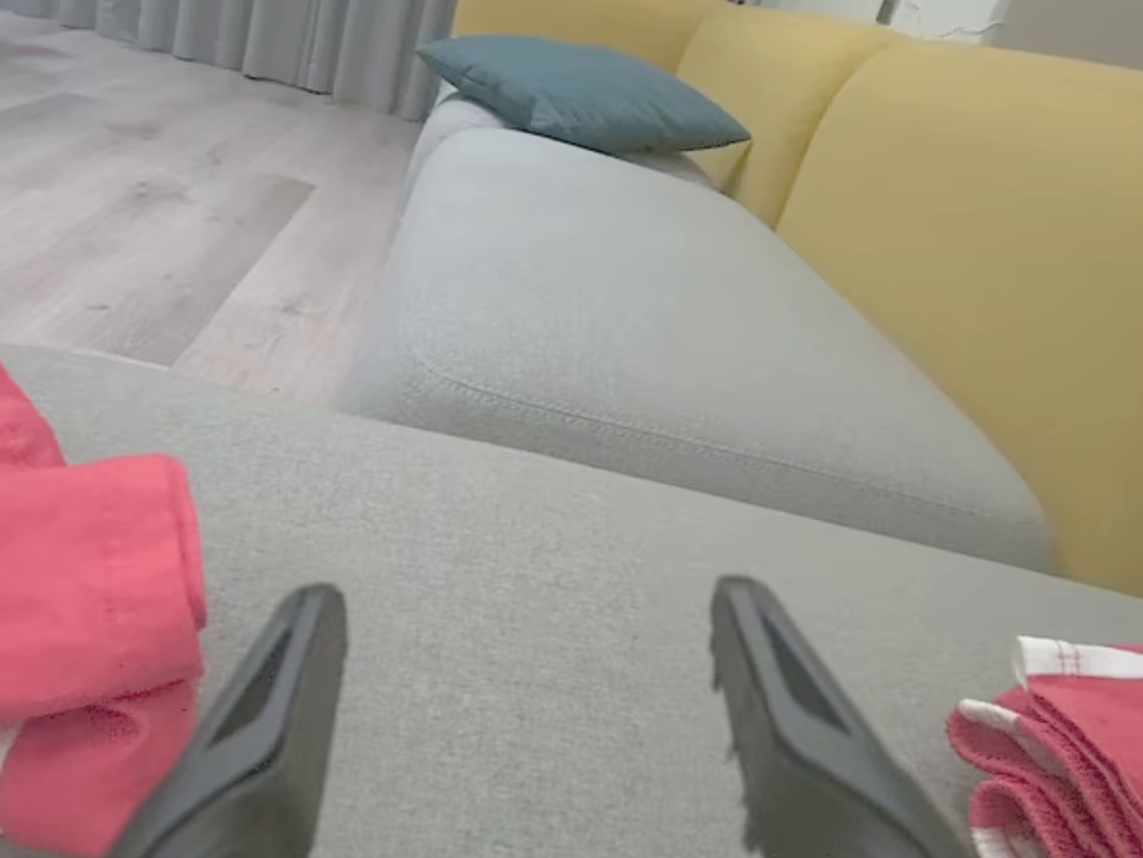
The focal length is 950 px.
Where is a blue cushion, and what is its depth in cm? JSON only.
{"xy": [580, 89], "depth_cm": 161.6}
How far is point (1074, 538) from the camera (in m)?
0.767
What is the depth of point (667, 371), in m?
0.702
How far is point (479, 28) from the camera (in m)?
2.612
